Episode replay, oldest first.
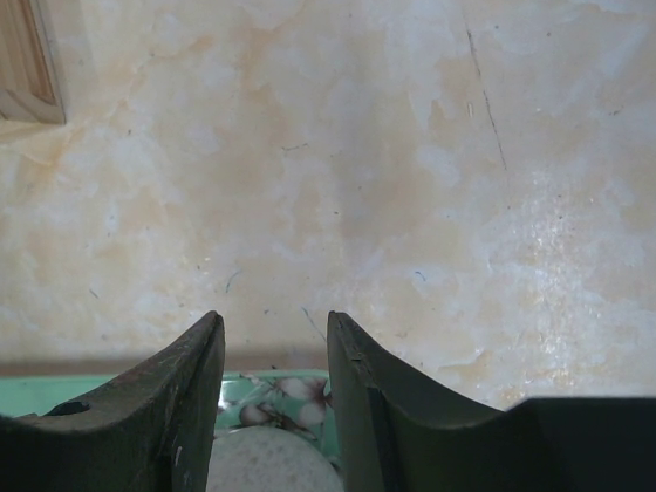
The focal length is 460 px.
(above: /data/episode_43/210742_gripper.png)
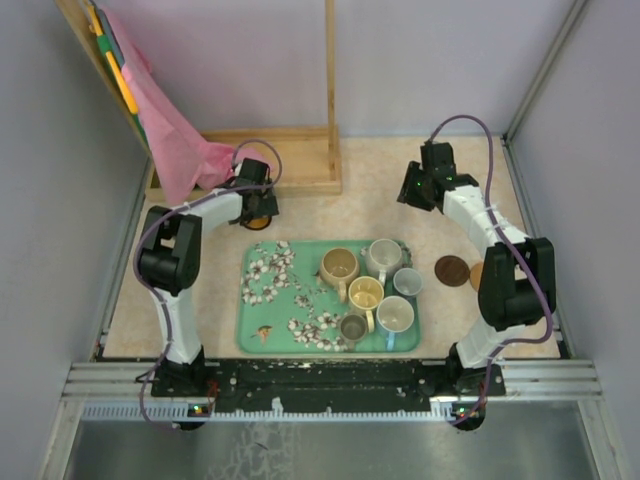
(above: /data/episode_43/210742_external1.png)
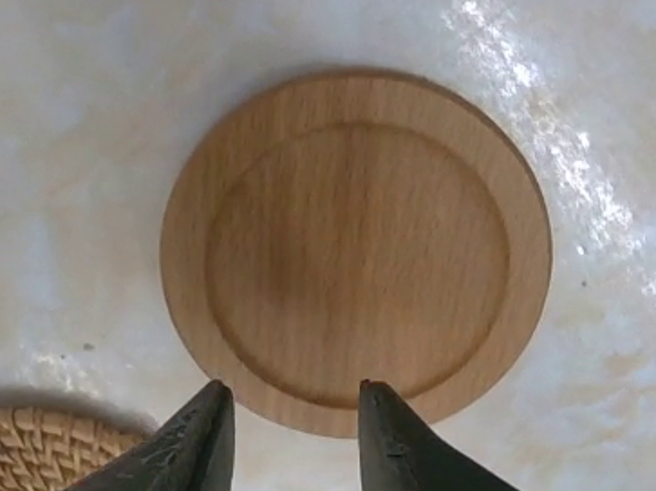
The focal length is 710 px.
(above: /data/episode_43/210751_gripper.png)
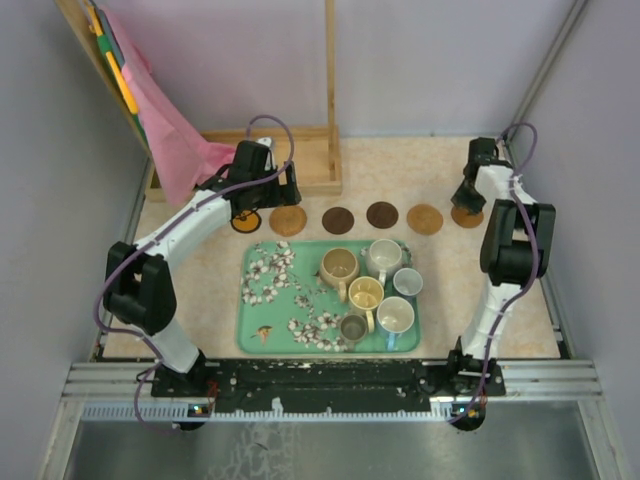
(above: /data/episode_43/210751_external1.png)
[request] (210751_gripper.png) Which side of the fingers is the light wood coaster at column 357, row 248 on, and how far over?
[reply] Right: 0.014 metres
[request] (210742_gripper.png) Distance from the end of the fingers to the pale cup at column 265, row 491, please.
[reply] 0.108 metres
